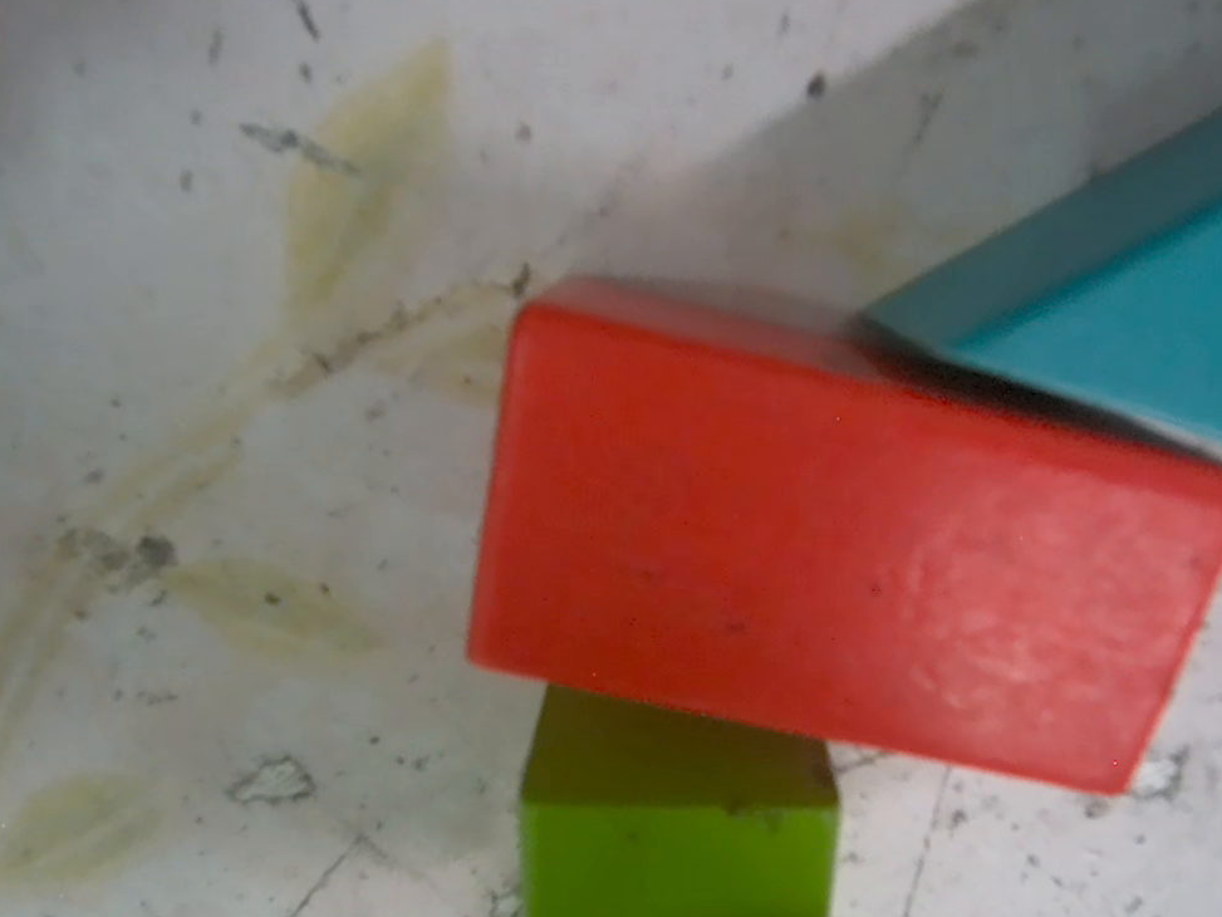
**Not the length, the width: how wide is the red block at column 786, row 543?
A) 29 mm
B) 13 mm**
A

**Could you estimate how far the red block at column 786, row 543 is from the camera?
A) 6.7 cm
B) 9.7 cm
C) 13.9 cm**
A

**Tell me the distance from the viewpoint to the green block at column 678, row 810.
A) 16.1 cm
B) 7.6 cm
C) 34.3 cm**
B

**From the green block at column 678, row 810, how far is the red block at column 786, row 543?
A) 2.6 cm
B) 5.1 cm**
A

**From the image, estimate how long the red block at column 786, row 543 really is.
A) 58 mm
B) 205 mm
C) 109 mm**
A

